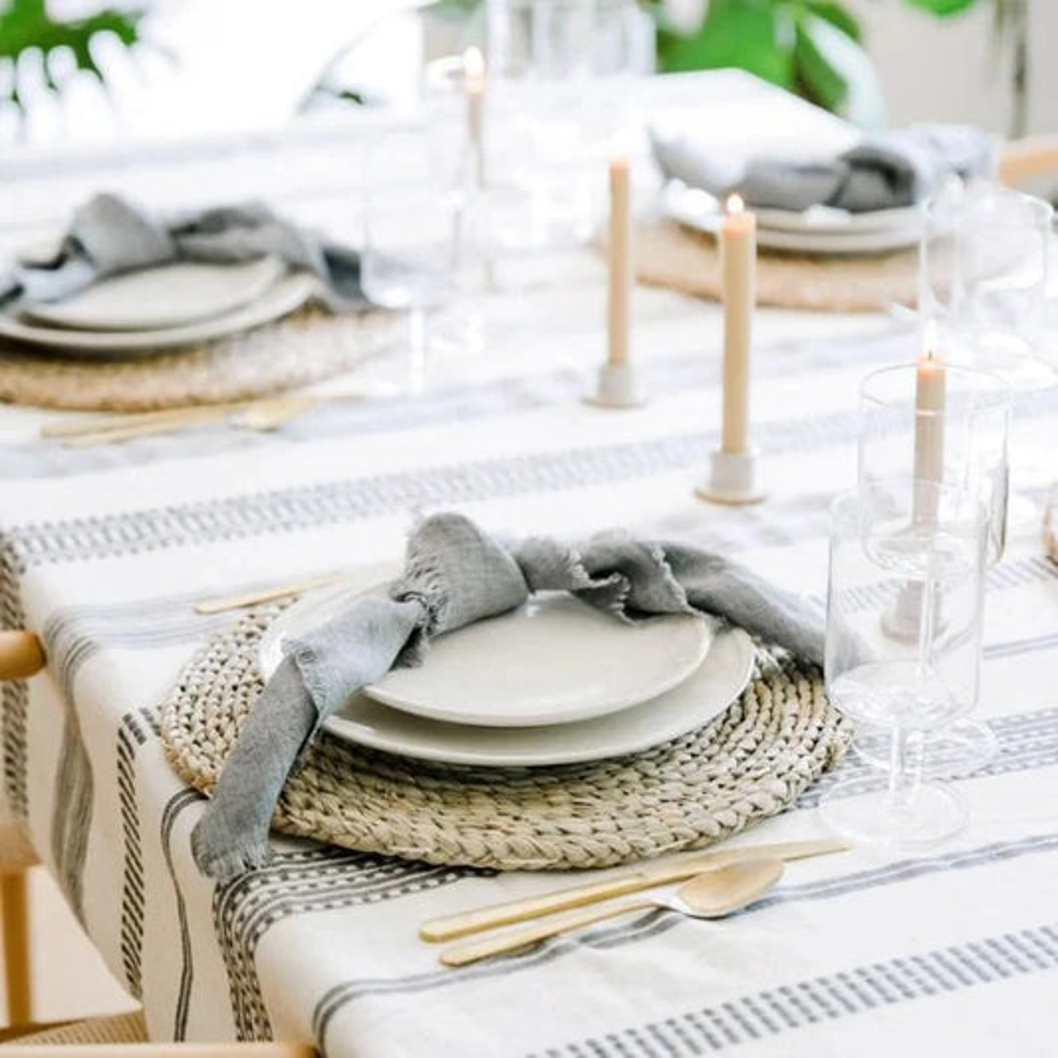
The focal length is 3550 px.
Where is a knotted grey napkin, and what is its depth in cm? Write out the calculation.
Location: (453, 604)
Edges: (191, 836), (733, 562)
Size in pixels = √((733 - 191)² + (836 - 562)²) = 607 px
Physical size ≈ 34.1 cm
Depth = focal length · physical size / size in pixels = 3550 · 34.1 / 607 = 199.4 cm
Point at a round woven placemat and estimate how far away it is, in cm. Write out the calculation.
Location: (521, 796)
Edges: (169, 755), (836, 761)
Size in pixels = √((836 - 169)² + (761 - 755)²) = 667 px
Physical size ≈ 35.7 cm
Depth = focal length · physical size / size in pixels = 3550 · 35.7 / 667 = 190.0 cm
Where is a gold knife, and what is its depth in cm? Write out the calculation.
Location: (618, 886)
Edges: (419, 933), (848, 846)
Size in pixels = √((848 - 419)² + (933 - 846)²) = 438 px
Physical size ≈ 22.3 cm
Depth = focal length · physical size / size in pixels = 3550 · 22.3 / 438 = 180.7 cm
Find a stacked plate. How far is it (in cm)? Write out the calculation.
Location: (536, 683)
Edges: (263, 675), (747, 679)
Size in pixels = √((747 - 263)² + (679 - 675)²) = 484 px
Physical size ≈ 26.7 cm
Depth = focal length · physical size / size in pixels = 3550 · 26.7 / 484 = 195.8 cm
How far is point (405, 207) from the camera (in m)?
2.506
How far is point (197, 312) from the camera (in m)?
2.571
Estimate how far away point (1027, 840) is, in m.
1.869
